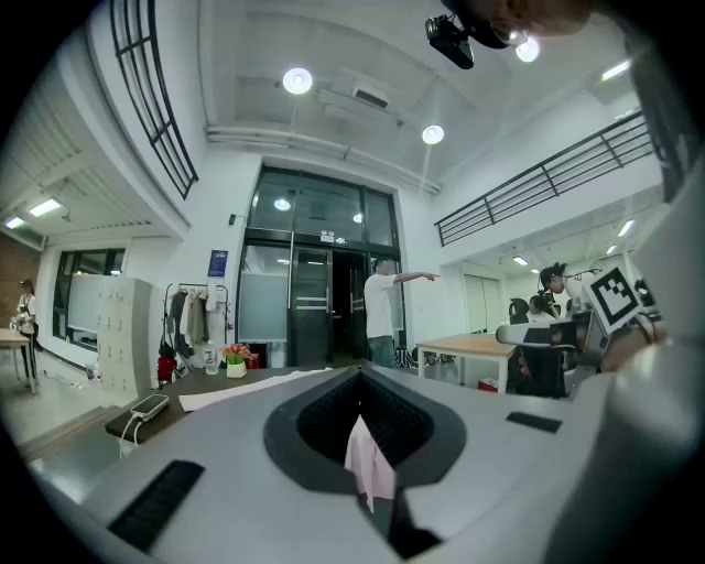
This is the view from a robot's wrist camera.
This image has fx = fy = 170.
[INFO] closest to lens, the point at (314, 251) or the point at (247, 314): the point at (247, 314)
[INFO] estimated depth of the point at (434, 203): 4.62 m
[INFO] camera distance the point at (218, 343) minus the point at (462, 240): -1.61 m
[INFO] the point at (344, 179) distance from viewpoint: 3.89 m
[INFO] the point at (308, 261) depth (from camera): 3.22 m
